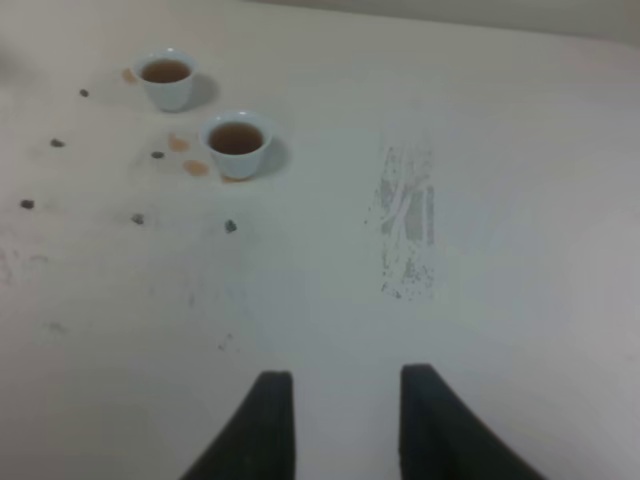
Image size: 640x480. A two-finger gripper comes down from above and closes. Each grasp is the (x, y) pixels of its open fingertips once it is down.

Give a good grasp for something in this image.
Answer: [[128, 96], [211, 83]]

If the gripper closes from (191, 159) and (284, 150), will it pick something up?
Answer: Yes

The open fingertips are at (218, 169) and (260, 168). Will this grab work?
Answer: No

